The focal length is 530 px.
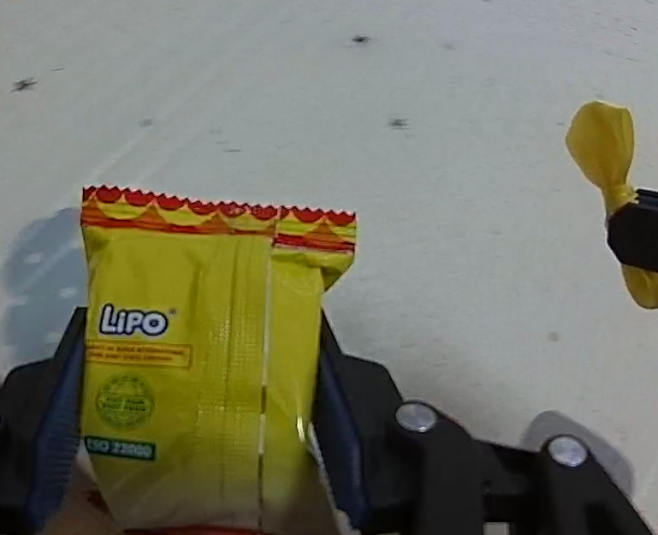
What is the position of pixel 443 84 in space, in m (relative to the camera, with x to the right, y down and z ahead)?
(0.093, -0.135, 0.380)

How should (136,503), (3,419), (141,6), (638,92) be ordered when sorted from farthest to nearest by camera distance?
(638,92), (141,6), (136,503), (3,419)

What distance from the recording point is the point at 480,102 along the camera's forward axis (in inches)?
15.02

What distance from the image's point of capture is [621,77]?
1.472 feet

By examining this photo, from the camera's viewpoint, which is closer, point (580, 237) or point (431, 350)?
point (431, 350)

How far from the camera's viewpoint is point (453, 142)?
359mm

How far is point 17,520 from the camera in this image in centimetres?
6.1

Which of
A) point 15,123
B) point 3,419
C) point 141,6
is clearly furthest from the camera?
point 141,6

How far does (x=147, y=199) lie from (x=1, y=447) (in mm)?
71

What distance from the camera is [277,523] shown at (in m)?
0.095

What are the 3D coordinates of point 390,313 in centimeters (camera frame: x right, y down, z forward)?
(3.6, 2.6, 29.9)

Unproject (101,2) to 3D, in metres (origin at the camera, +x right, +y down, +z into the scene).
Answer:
(-0.170, -0.204, 0.340)

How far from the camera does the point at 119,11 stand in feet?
1.118

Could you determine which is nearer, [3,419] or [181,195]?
[3,419]

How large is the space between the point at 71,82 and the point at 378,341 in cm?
25.9

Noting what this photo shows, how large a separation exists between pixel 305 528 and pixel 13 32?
1.280 ft

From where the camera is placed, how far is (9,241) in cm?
25.7

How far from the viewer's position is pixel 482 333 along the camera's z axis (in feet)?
1.009

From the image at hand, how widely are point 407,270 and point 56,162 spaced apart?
222 mm

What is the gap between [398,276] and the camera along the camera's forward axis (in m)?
0.309

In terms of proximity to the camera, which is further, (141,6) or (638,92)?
(638,92)

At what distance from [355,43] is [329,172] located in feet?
0.403
